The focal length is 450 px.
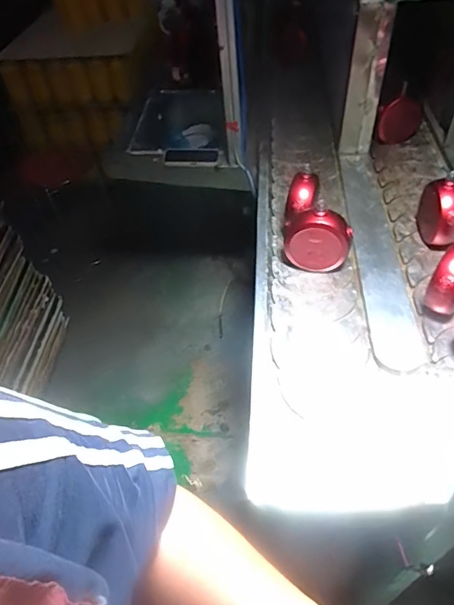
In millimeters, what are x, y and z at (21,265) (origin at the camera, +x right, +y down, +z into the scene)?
(-653, -116, 1441)

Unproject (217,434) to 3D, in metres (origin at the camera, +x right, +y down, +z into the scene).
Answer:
(-0.032, 0.439, 1.460)

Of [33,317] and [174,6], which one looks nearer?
[33,317]

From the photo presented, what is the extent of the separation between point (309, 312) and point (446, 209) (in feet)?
1.157

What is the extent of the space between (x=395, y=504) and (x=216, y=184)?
1050 mm

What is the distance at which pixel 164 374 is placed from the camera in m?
1.606

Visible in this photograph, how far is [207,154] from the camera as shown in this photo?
134.7cm

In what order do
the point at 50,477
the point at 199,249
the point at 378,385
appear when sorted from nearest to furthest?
the point at 50,477 < the point at 378,385 < the point at 199,249

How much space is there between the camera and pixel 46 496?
0.185 metres

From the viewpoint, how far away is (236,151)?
1.291 meters

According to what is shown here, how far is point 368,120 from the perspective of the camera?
48.75 inches

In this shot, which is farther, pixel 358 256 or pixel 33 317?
pixel 33 317

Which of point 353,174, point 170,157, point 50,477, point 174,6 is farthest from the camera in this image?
point 174,6

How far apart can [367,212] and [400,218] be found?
0.077 meters

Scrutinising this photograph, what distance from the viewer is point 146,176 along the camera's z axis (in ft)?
4.531

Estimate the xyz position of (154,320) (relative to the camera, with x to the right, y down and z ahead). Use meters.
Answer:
(-0.283, 0.072, 1.765)

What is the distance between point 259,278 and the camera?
96.2cm

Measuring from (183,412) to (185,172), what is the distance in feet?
2.536

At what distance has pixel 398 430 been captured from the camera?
2.385 feet

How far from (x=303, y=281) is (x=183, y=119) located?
94.3 centimetres

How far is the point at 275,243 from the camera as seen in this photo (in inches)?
41.59

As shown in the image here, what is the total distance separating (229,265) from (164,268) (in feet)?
0.949

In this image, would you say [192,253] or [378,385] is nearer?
[378,385]
